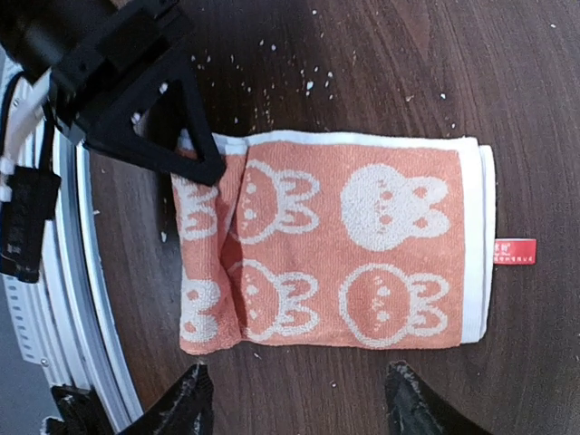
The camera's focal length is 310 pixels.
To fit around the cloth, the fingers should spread 134 mm.
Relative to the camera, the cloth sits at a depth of 185 mm.
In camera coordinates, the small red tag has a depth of 175 mm.
